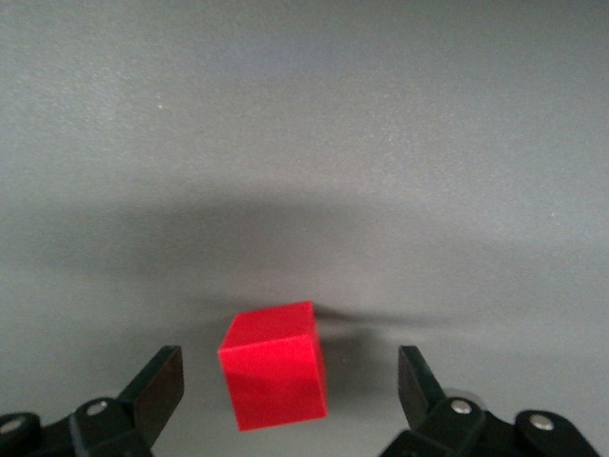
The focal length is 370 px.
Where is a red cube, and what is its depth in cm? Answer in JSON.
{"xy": [269, 352], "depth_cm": 13.1}
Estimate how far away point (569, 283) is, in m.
0.168
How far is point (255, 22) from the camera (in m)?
0.152
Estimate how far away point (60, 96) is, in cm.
15.5
